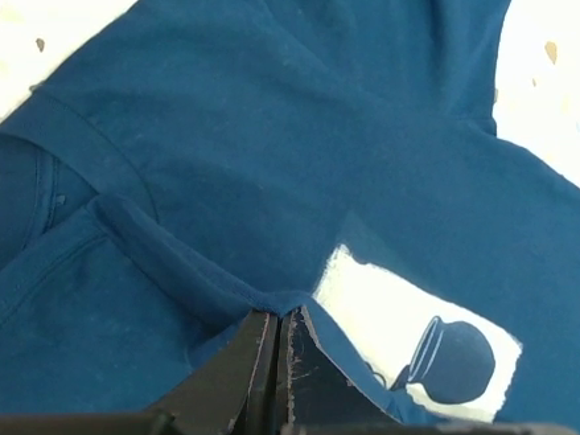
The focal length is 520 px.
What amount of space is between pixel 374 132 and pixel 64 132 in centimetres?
17.2

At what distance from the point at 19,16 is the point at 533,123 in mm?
328

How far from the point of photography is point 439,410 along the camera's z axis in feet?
1.152

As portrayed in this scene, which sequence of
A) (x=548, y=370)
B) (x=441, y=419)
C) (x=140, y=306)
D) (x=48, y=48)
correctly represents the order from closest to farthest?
1. (x=48, y=48)
2. (x=140, y=306)
3. (x=441, y=419)
4. (x=548, y=370)

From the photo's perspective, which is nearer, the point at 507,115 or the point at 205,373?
the point at 205,373

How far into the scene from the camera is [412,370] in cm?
34.0

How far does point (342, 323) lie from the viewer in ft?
1.032

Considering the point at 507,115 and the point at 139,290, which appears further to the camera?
the point at 507,115

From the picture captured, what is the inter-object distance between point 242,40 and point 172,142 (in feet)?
0.218

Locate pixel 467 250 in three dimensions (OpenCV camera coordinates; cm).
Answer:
(12.2, 2.3, 35.0)

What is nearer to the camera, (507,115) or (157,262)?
(157,262)

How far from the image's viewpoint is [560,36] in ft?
1.221

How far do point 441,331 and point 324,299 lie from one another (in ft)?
0.314

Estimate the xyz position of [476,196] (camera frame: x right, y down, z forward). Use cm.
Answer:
(12.8, -1.4, 35.0)

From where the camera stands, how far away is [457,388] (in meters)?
0.356

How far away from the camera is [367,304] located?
0.322m

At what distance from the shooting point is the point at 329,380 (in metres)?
0.088

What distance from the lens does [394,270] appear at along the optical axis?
0.328 m

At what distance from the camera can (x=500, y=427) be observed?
3.3cm

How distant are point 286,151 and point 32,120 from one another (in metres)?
0.127

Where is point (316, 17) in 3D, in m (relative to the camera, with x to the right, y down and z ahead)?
(0.015, -0.112, 0.291)

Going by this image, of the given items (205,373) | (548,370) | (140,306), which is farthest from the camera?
(548,370)

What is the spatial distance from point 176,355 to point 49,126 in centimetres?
13.0
